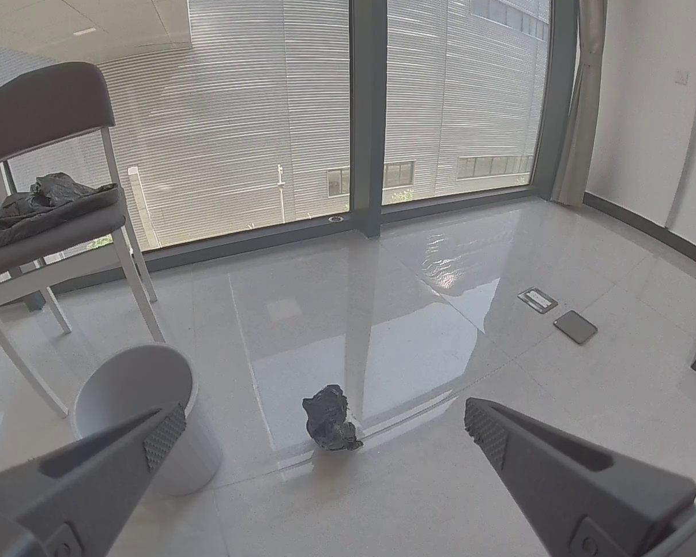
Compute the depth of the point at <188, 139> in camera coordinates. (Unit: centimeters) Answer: about 94.9 cm
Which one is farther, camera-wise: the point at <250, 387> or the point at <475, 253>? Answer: the point at <475, 253>
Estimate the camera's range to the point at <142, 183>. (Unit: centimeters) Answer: about 94.6 cm
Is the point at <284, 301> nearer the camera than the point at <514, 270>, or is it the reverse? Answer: the point at <284, 301>
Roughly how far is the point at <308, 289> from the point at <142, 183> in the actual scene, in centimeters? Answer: about 76.6 cm
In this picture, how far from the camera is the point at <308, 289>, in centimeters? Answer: about 102.0 cm
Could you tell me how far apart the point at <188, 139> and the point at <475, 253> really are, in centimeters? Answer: about 125.9 cm
